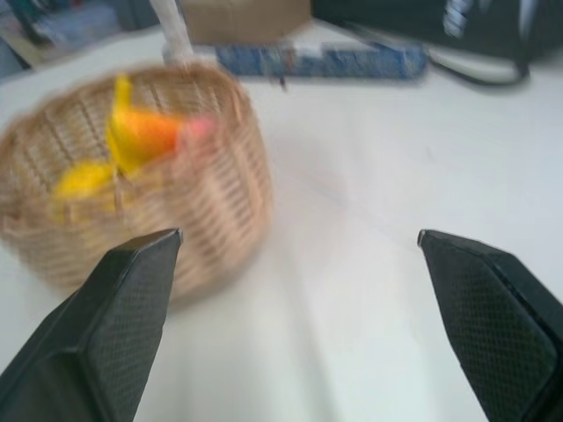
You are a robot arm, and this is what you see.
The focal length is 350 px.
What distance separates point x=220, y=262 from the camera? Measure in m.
0.228
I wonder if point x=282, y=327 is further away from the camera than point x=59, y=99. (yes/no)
No
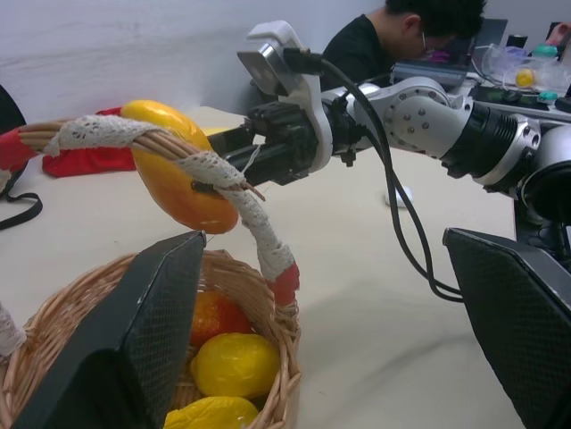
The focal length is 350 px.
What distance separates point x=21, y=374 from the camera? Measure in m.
0.231
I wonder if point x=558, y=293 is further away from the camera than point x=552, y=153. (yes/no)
No
